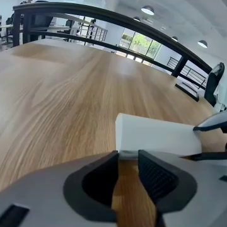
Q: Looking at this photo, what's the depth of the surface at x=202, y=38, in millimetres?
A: Depth: 3054 millimetres.
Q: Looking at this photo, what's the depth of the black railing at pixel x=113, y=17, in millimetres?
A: Depth: 460 millimetres.
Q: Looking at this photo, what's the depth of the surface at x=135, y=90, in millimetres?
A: Depth: 267 millimetres.
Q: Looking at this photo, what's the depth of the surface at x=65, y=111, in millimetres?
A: Depth: 151 millimetres.
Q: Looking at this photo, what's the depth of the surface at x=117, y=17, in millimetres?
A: Depth: 462 millimetres.
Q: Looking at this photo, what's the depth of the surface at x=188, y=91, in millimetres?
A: Depth: 417 millimetres.
